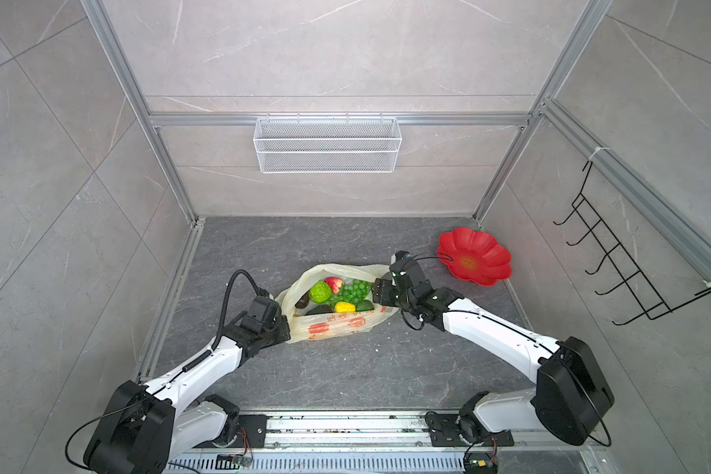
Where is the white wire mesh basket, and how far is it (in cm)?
(291, 149), 90.1 cm
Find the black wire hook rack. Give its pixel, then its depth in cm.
(584, 207), 77.4 cm
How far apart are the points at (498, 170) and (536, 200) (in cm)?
19.5
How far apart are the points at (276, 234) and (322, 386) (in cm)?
57.9
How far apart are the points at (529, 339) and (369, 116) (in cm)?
72.2
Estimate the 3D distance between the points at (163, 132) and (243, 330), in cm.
73.6
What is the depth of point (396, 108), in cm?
93.0
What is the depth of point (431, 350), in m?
0.886
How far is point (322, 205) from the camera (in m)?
1.229
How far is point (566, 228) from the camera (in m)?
0.852
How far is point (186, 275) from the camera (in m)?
1.063
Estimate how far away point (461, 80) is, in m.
0.868
